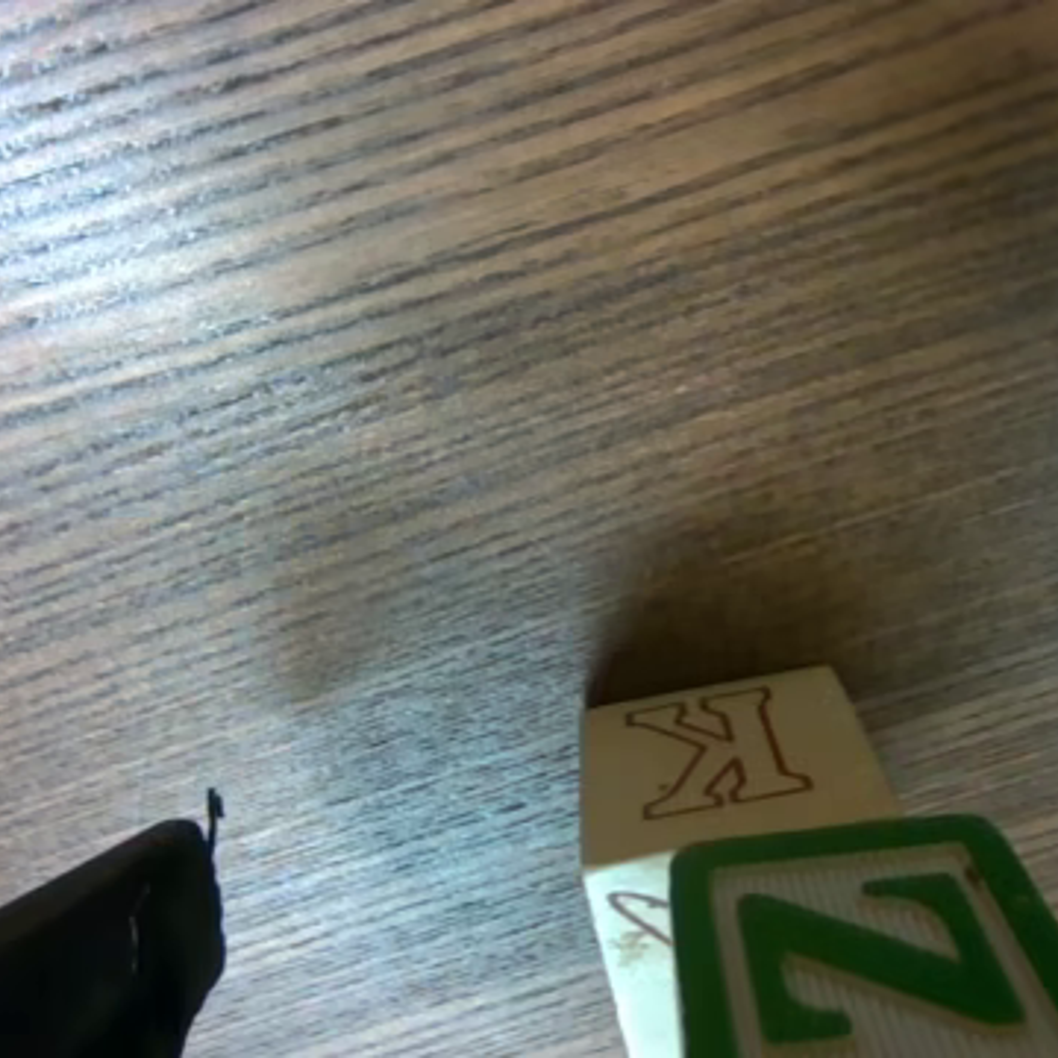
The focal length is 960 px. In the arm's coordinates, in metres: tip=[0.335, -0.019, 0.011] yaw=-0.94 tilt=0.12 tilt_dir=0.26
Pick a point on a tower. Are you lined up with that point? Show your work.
Tower: pixel (739, 809)
Where the gripper would land: (658, 870)
Offset right in the image ≈ 0.008 m
Offset up in the image ≈ 0.007 m
Image right, in the arm's axes = (cos(yaw), sin(yaw)) = (cos(-0.94), sin(-0.94)) = (0.590, -0.808)
Image up, in the arm's axes = (-sin(yaw), cos(yaw)) = (0.808, 0.590)
Move = offset right × image right + offset up × image up = 0.008 × (0.590, -0.808) + 0.007 × (0.808, 0.590) = (0.010, -0.002) m
Target = tip + move = (0.335, -0.019) + (0.010, -0.002) = (0.345, -0.021) m
Distance to move = √(0.010² + (-0.002)²) = 0.010 m
Lined up (within 0.02 m)? 0.010 < 0.02, so yes
